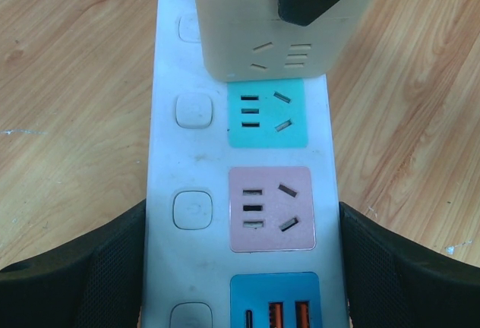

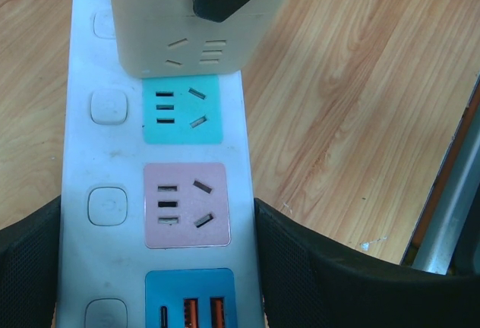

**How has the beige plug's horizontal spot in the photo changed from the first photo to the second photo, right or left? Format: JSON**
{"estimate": "left"}

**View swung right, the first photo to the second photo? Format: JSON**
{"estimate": "yes"}

